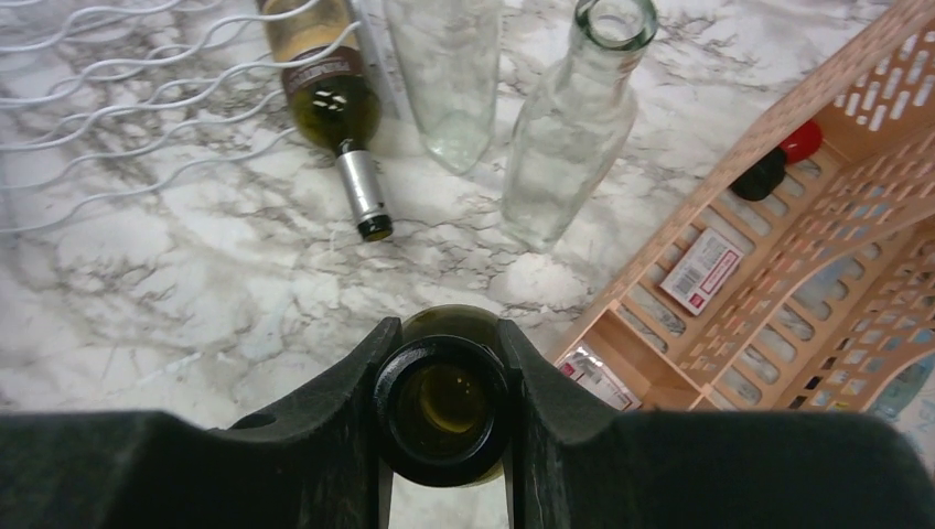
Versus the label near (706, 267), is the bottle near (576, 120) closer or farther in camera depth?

Closer.

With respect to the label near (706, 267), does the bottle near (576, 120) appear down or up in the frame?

Up.

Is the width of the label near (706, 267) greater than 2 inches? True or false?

False.

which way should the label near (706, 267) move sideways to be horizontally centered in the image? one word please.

Left.

